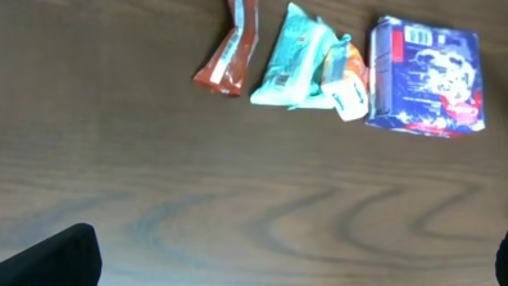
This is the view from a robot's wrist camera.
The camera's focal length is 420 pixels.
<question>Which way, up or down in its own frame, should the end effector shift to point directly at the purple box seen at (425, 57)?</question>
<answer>Down</answer>
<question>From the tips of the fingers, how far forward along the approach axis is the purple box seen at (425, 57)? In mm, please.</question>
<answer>368 mm</answer>
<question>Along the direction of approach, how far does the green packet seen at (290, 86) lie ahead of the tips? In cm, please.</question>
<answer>31.8 cm</answer>
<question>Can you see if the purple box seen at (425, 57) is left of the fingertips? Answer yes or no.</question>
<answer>No</answer>
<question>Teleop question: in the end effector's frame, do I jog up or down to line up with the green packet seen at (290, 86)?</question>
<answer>Down</answer>
